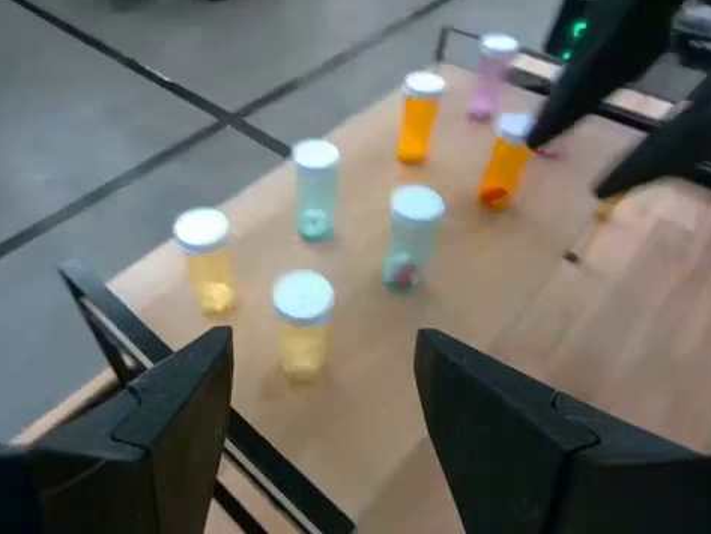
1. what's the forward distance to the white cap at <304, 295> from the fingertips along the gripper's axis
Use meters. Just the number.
0.099
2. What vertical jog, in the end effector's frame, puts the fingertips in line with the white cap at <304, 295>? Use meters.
down: 0.029
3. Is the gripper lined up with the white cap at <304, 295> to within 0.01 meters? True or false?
False.
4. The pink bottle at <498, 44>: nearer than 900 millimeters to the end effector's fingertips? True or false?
True.
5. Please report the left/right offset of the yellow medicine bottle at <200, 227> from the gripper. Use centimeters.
left: 5.4
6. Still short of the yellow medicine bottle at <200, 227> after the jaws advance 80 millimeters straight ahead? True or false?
True.
